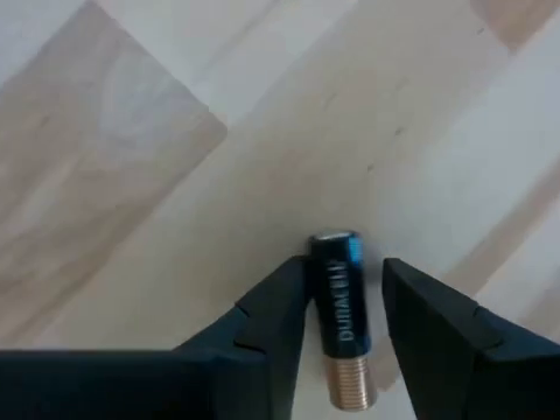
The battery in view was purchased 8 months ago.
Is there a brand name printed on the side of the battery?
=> Yes, there is.
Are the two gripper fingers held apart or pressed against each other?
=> Held apart.
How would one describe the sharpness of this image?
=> The image is somewhat soft and blurry.
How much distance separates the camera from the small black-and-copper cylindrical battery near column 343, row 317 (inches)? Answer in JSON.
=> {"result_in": 3.4}
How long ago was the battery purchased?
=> The battery was purchased 8 months ago.
